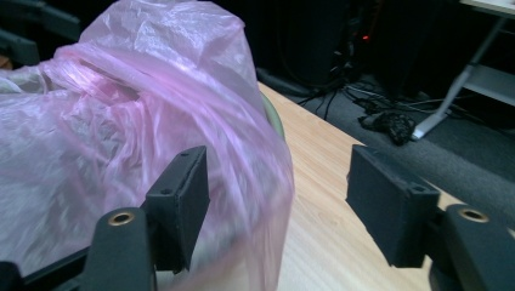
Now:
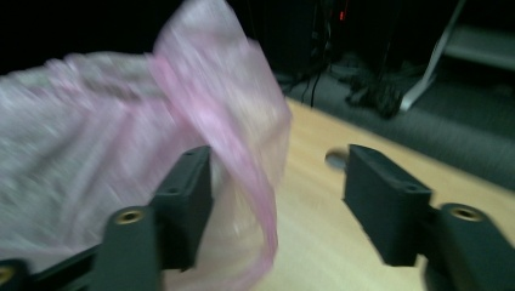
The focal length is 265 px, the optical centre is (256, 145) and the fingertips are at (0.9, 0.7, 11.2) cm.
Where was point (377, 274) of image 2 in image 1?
out of view
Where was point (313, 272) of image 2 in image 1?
out of view
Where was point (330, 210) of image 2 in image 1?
[349, 230]
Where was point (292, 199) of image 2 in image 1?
[309, 213]
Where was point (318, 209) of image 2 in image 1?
[338, 228]
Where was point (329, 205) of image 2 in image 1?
[348, 225]
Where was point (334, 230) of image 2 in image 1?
[352, 251]
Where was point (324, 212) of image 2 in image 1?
[343, 232]
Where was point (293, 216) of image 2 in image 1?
[310, 231]
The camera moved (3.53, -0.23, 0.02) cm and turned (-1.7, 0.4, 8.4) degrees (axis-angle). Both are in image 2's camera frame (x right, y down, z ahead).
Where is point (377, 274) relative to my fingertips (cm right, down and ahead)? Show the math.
In image 1: out of view, so can't triangulate
Depth by eye: about 28.7 cm
Right of the camera: about 13.2 cm
Down from the camera: about 14.2 cm
Offset = (right, down, depth) - fingertips = (13.2, 14.2, 28.7) - (0.9, 0.7, 11.2) = (12.3, 13.5, 17.5) cm
Between the fingers? no
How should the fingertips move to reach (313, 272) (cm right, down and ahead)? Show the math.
In image 1: out of view, so can't triangulate
Depth by eye: about 29.1 cm
Right of the camera: about 6.3 cm
Down from the camera: about 14.1 cm
Offset = (right, down, depth) - fingertips = (6.3, 14.1, 29.1) - (0.9, 0.7, 11.2) = (5.4, 13.4, 17.9) cm
Between the fingers? no
